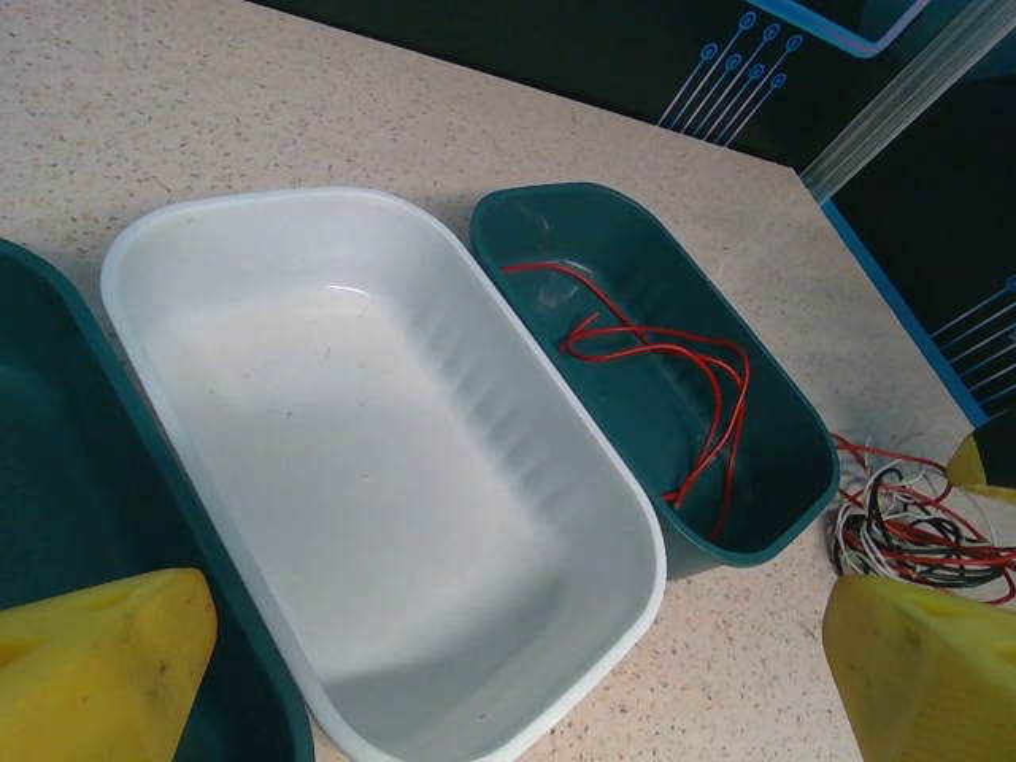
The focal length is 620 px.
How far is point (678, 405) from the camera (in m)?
0.421
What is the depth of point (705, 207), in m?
0.619
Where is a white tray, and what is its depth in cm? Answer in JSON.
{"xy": [442, 538], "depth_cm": 29.1}
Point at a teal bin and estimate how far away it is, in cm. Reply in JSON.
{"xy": [651, 400], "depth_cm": 41.1}
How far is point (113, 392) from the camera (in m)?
0.201
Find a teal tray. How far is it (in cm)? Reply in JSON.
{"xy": [100, 507], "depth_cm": 23.2}
